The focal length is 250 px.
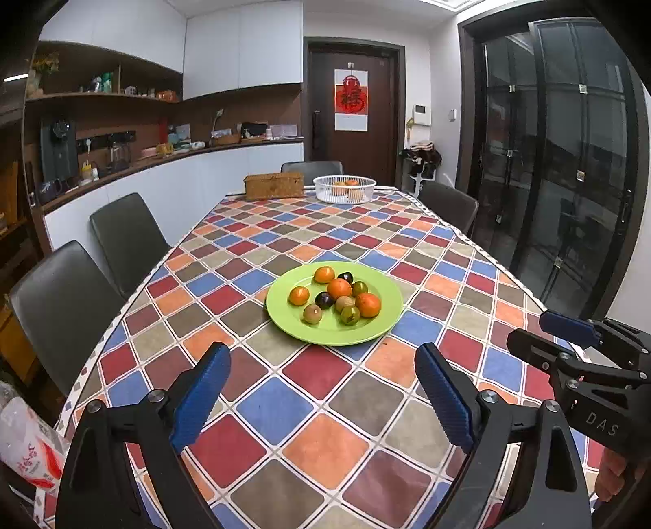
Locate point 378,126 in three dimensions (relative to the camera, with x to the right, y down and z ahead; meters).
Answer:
(0.564, -1.530, 2.178)

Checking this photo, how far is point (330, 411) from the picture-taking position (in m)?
0.252

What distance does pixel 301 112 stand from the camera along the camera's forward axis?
1898 millimetres

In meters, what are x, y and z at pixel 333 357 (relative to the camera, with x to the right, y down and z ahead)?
(0.014, 0.107, 0.321)

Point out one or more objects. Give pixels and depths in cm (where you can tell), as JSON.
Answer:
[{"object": "wicker box", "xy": [274, 185], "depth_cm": 100.1}, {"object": "checkered tablecloth", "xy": [317, 407], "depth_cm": 25.7}, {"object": "plastic bag", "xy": [29, 444]}, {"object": "white basket", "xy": [344, 188], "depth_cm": 88.7}, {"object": "green plate", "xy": [383, 326], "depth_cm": 34.4}]

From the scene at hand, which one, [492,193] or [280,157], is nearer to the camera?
[492,193]

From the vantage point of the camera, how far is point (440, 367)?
9.0 cm

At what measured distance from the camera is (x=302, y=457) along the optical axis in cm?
20.3

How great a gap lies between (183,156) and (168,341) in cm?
174.2

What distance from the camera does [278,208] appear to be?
2.979 feet

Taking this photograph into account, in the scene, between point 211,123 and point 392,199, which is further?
point 211,123

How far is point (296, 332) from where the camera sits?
1.104ft

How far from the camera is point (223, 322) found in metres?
0.377

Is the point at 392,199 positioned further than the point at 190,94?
No

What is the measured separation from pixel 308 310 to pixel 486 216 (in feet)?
6.307

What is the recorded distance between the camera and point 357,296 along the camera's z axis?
0.382m

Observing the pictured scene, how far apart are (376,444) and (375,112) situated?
8.775 feet

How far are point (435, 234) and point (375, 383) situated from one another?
0.558 metres
